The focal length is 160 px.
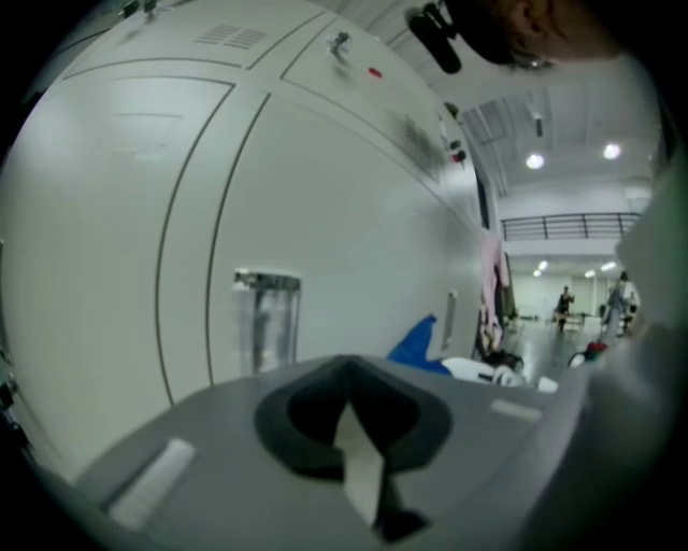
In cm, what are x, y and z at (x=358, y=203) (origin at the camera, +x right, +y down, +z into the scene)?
(1.1, -6.2, 13.3)

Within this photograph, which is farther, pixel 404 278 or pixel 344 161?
pixel 404 278

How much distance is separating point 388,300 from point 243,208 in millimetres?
143

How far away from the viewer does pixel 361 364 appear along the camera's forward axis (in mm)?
93

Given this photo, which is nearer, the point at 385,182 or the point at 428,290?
the point at 385,182

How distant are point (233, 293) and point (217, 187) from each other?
6.4cm

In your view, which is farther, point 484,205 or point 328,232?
point 484,205

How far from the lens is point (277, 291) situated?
9.8cm

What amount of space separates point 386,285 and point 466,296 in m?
0.27

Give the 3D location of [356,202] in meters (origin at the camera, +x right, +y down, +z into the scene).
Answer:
(0.009, -0.062, 0.132)

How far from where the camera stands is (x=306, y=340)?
11.1 centimetres

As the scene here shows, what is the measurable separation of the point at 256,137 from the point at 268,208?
0.182 feet

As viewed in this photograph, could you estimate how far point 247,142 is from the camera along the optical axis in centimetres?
8.1

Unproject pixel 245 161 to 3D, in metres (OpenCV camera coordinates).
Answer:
(-0.064, -0.073, 0.082)

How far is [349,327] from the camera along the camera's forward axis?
0.13 meters

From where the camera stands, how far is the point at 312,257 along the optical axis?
111mm

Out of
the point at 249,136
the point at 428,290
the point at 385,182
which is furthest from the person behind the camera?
the point at 428,290

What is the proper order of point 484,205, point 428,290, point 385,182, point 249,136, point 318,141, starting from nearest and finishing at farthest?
point 249,136
point 318,141
point 385,182
point 428,290
point 484,205

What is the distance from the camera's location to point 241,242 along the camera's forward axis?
0.09 m

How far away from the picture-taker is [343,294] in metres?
0.13

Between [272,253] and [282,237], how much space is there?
1.2 cm

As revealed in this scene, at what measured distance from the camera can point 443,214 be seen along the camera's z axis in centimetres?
23.1

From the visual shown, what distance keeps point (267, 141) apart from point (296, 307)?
11.8 cm
